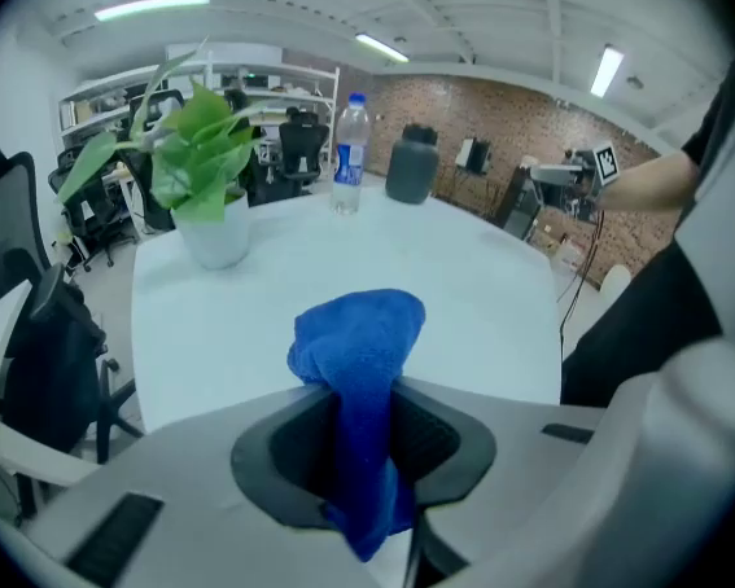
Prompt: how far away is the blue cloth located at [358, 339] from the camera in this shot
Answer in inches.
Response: Approximately 3.9 inches.

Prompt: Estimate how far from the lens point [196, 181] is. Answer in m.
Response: That's 0.145 metres.

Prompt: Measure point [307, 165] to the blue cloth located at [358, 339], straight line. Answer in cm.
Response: 225.3 centimetres or so.

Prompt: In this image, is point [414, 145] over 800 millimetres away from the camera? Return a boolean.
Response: False

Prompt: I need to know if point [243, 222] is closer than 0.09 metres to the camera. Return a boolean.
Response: False

